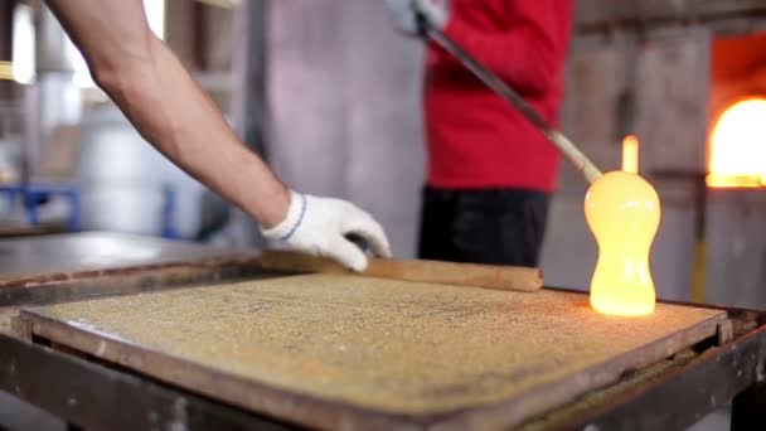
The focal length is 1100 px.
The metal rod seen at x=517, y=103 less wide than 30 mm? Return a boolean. True
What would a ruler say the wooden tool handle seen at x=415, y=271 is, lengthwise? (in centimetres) Around 41.7 cm.
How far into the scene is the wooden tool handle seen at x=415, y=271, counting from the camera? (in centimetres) Around 165.1 cm.
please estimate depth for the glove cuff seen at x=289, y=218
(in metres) Around 1.634 m.
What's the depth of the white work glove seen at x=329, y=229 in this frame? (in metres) Around 1.669 m.
